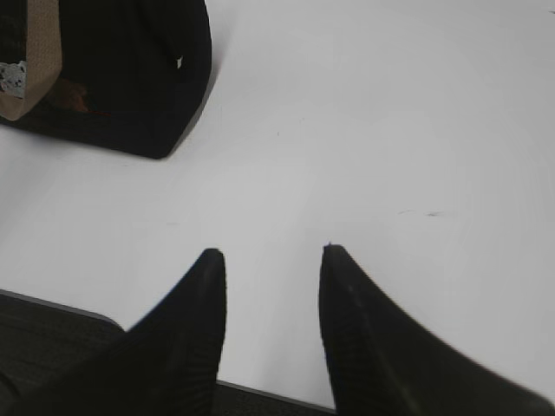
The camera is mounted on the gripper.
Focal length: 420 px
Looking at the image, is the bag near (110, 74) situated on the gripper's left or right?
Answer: Left, no doubt.
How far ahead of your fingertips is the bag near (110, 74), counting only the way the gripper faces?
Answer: 26.7 centimeters from the fingertips.
